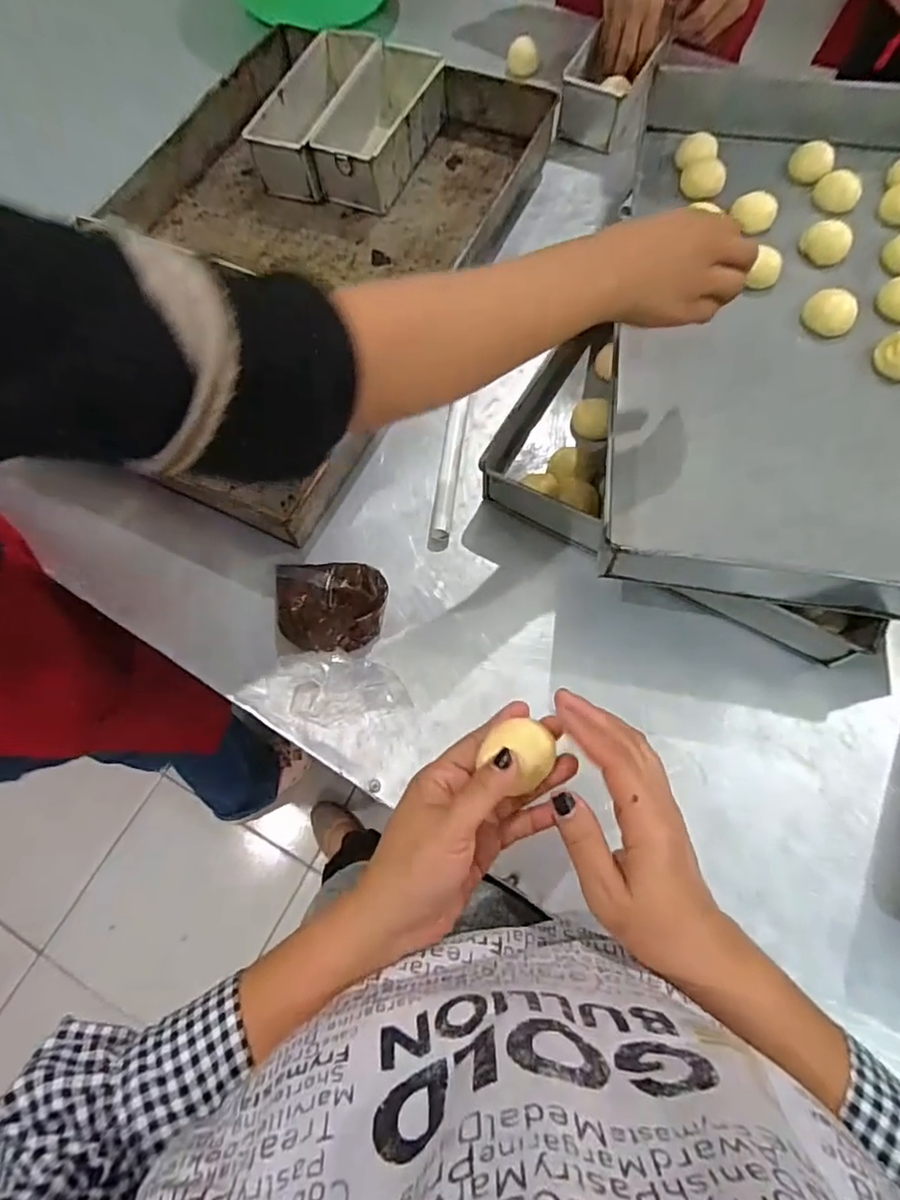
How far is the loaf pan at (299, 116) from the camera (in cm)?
74.9
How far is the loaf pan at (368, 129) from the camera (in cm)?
73.6
